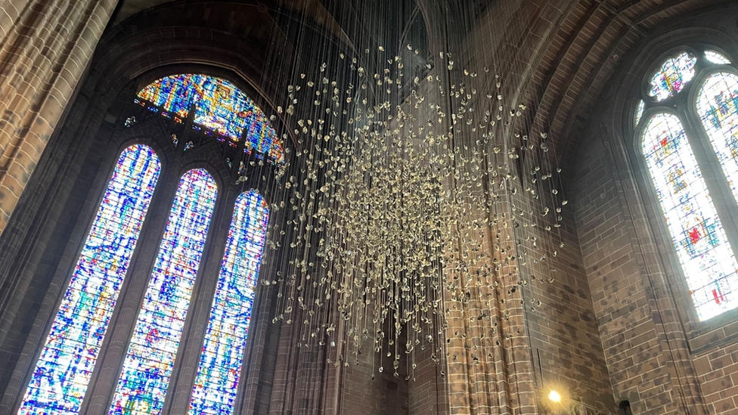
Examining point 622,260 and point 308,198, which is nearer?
point 622,260

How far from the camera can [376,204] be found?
7551mm

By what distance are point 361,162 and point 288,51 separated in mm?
6831

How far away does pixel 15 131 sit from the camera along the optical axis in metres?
5.09

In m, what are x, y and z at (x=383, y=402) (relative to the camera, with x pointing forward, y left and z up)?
(9.81, -0.26, -3.41)

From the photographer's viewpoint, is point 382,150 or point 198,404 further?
point 198,404

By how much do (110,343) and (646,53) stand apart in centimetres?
1040

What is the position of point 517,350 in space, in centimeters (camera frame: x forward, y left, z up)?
(734, -194, -187)

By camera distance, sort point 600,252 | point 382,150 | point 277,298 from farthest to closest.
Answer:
1. point 277,298
2. point 600,252
3. point 382,150

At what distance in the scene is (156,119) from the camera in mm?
12047

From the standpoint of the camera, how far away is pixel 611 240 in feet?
30.6

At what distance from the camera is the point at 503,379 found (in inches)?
282

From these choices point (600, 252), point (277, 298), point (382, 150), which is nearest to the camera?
point (382, 150)

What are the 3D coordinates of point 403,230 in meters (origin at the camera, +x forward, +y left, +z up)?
(7.42, -0.46, -0.30)

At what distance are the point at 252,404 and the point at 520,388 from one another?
4.90 meters

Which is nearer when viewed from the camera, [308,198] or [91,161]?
[91,161]

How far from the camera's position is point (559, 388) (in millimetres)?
7742

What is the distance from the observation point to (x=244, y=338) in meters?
10.6

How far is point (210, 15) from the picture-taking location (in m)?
13.7

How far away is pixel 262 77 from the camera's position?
13.7 meters

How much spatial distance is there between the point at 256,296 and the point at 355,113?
425 centimetres

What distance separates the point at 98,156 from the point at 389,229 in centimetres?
654

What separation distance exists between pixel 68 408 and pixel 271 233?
421cm
